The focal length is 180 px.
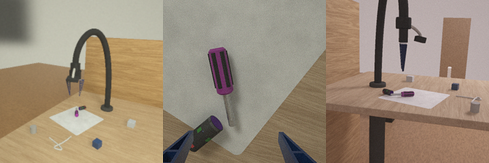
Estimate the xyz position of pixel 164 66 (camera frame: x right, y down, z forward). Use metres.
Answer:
(-0.110, -0.020, 0.243)

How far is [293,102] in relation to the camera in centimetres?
25.7

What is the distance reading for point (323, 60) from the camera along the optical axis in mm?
245

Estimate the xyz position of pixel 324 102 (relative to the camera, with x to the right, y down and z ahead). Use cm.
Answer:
(11.6, 3.0, 25.8)

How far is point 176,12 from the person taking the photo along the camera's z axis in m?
0.228

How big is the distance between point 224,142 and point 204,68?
11.5 centimetres

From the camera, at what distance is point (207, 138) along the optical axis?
24.0cm

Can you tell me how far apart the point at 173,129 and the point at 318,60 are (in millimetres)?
231

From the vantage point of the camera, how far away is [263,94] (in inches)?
9.97

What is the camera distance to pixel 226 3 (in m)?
0.227

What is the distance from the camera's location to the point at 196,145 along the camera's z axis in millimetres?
241

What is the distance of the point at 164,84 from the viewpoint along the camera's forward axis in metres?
0.248

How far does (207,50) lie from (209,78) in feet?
0.126

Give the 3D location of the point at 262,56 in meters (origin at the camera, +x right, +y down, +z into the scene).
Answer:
(0.024, -0.035, 0.242)

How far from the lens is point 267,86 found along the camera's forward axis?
9.87 inches
